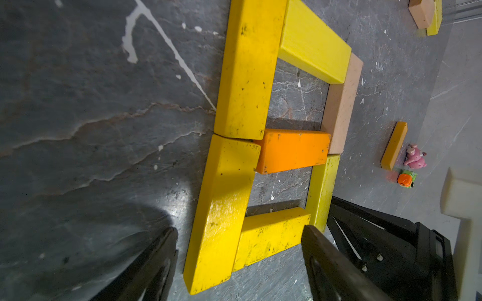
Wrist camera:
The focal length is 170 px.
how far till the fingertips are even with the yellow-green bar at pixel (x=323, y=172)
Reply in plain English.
Still 2.9 in.
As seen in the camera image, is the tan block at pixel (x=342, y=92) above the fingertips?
Yes.
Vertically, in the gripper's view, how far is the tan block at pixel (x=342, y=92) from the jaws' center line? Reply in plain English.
Jog 2.3 in up.
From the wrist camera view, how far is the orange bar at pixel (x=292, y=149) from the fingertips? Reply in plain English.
Roughly 2.7 in.
